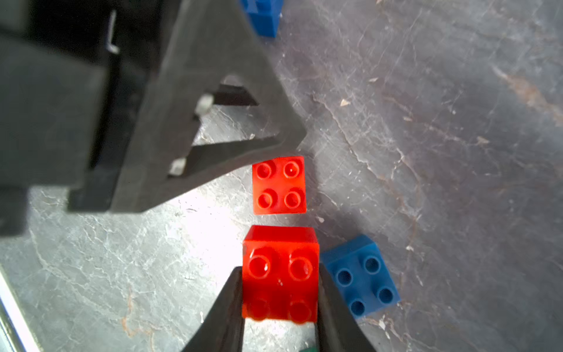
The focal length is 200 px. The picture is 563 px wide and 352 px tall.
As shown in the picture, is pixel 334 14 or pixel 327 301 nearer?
pixel 327 301

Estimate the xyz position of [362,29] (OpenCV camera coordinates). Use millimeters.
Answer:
(60, -92, 138)

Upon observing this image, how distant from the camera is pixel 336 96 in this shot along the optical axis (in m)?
0.137

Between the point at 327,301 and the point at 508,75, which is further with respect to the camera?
the point at 508,75

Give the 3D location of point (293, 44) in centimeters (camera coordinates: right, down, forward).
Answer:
(1.2, -8.5, 14.2)

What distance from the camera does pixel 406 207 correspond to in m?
0.128

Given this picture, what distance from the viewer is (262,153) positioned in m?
0.093

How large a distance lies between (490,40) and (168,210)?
245mm

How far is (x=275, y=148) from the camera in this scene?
9.7cm

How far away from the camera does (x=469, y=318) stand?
121 millimetres

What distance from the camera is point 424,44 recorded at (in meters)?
0.134

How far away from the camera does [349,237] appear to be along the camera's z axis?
0.427ft

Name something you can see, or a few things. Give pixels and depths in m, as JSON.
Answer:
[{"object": "blue brick", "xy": [360, 277], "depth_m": 0.111}, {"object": "tabletop", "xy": [426, 152], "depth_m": 0.129}, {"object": "red brick", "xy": [280, 274], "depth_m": 0.082}]

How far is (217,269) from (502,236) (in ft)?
0.602

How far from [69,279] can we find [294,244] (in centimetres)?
18.1

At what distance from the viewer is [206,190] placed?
14.1 centimetres

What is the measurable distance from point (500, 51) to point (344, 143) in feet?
0.379
